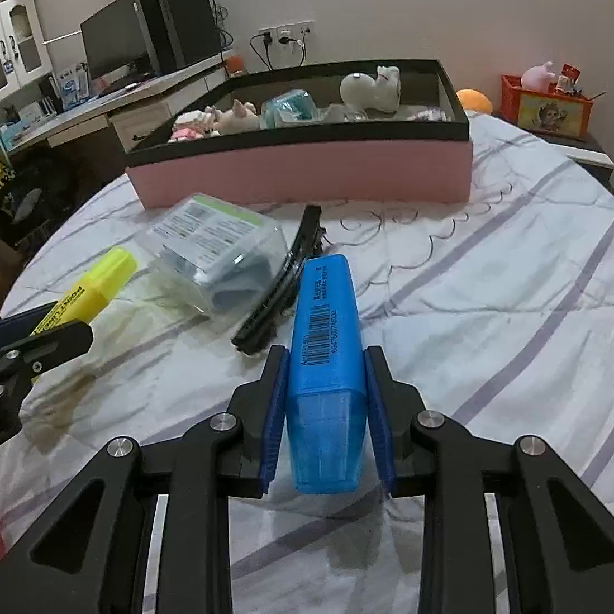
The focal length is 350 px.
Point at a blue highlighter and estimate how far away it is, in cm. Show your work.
Position in the image: (324, 363)
Edges: (289, 374), (365, 374)
Apparent span = 365 - 289 = 76 px
True span ≈ 2.3 cm
Distance = focal length · true span / apparent span = 350 · 2.3 / 76 = 10.6 cm
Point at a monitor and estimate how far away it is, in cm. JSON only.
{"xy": [115, 34], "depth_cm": 111.5}
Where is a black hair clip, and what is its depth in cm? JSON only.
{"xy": [275, 290], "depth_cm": 16.7}
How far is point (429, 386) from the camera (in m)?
0.131
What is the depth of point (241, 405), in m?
0.082
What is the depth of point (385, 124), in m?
0.198
